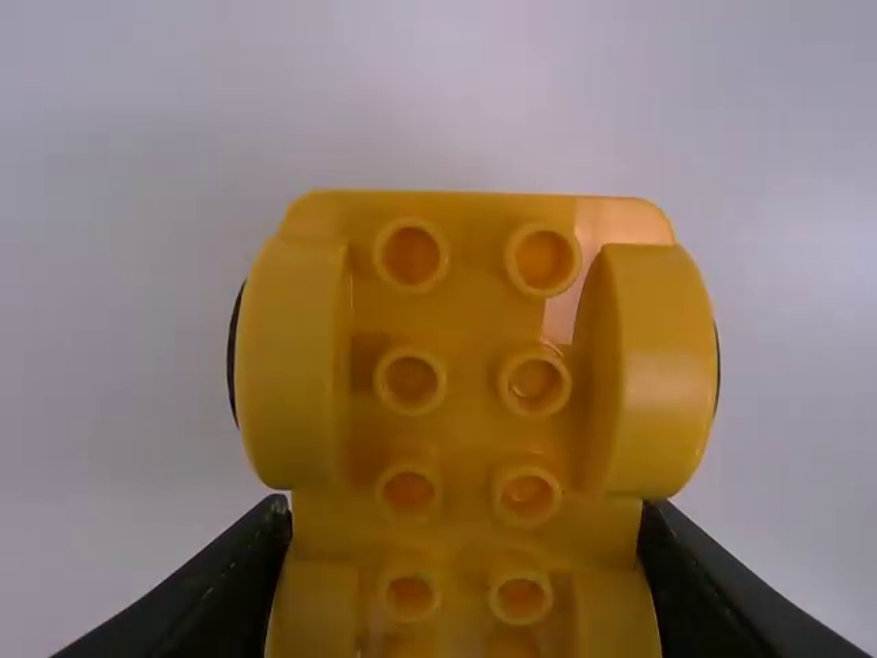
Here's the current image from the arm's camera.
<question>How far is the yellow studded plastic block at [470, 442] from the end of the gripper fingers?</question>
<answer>approx. 29mm</answer>
